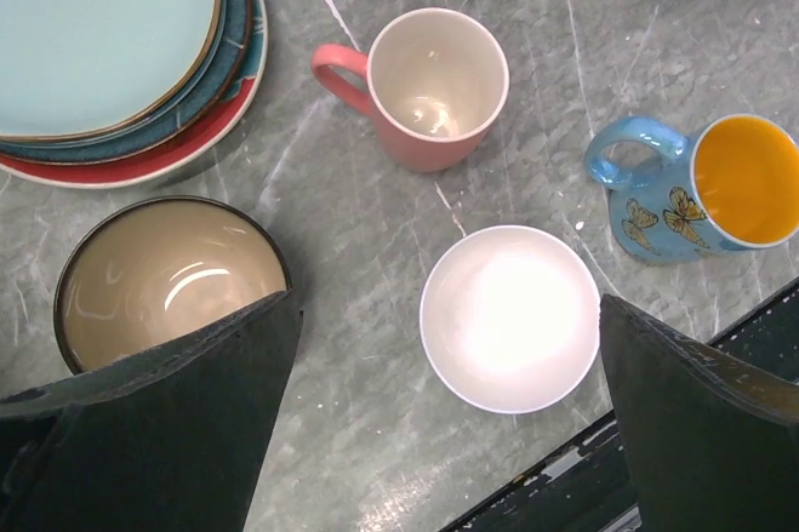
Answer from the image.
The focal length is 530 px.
To get to the spot where the white bowl near (x=509, y=292) is, the brown bowl near (x=178, y=259) should go, by the camera's axes, 21 cm to the right, 2 cm down and 4 cm forward.
In the photo, the mug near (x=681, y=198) appears, relative to the brown bowl near (x=178, y=259), more to the right.
Looking at the image, the white bowl near (x=509, y=292) is positioned relative to the mug in this vertical direction: down.
